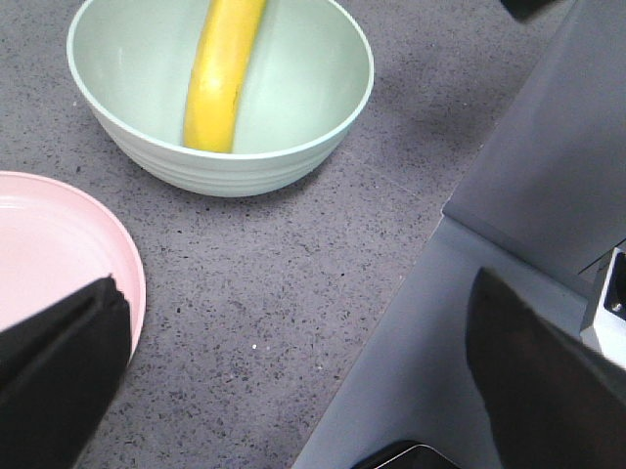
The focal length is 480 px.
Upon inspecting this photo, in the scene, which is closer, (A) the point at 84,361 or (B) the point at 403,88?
(A) the point at 84,361

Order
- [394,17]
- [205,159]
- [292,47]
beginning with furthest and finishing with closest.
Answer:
1. [394,17]
2. [292,47]
3. [205,159]

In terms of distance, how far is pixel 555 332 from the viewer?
82 millimetres

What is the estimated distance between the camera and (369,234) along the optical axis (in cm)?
36.6

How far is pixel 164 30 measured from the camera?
1.235ft

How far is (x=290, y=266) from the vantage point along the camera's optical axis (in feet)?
1.116

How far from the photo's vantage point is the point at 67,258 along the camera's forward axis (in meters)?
0.310

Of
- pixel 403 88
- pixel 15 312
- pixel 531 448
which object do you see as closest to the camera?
pixel 531 448

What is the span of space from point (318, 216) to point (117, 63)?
18.2 cm

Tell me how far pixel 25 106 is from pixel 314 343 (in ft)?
0.952

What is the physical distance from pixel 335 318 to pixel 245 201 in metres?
0.111

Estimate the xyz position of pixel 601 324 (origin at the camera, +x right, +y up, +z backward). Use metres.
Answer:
(0.246, -0.096, -0.414)

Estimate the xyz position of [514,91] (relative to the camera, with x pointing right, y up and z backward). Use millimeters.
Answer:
(205, 124, -493)

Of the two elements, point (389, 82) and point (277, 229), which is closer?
point (277, 229)

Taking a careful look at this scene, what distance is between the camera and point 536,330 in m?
0.085

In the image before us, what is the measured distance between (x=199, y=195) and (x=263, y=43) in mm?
142

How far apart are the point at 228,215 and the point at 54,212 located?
11.4cm

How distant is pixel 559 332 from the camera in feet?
0.269

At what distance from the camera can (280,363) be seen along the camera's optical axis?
30.1 cm

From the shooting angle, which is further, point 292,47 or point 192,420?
point 292,47

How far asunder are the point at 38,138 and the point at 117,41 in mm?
97

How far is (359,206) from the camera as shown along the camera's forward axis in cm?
38.0

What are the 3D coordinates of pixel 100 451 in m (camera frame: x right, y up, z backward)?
(-0.115, -0.128, -0.259)
